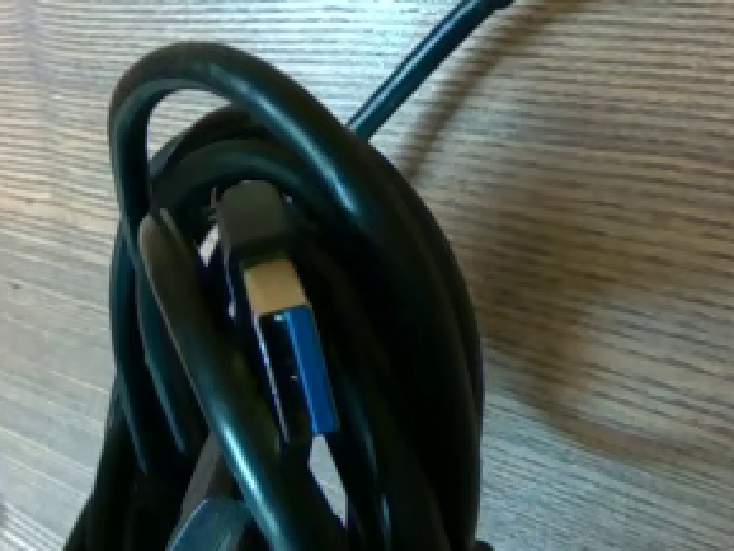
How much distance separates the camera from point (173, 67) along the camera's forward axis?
107 mm

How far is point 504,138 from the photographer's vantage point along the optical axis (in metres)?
0.166

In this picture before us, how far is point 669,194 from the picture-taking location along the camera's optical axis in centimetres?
14.9

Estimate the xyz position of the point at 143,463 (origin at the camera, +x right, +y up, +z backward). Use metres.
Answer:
(-0.039, -0.033, -0.148)

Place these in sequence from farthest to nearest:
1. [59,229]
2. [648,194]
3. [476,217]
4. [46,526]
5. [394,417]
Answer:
[46,526] > [59,229] > [476,217] > [648,194] > [394,417]

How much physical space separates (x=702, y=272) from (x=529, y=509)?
70 millimetres

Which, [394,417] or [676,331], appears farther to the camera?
[676,331]

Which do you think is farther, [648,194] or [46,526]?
[46,526]

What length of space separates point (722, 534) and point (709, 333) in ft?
0.138

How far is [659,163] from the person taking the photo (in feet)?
0.486

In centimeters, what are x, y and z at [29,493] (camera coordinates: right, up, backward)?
(-13.2, -8.5, -32.7)

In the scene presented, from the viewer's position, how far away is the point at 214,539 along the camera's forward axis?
9.8cm

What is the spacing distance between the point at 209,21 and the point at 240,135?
11.0cm

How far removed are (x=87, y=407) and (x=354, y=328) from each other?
220 millimetres

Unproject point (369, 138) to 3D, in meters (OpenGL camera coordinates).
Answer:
(0.001, 0.029, -0.178)

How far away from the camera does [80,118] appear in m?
0.245

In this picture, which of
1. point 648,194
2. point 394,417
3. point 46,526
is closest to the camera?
point 394,417

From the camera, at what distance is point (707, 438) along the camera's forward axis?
0.513 feet

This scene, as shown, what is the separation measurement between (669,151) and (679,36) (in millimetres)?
20

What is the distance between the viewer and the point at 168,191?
0.368 feet

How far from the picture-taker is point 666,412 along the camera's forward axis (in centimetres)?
16.0

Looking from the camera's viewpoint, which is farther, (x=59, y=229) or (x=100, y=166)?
(x=59, y=229)

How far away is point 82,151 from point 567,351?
157mm
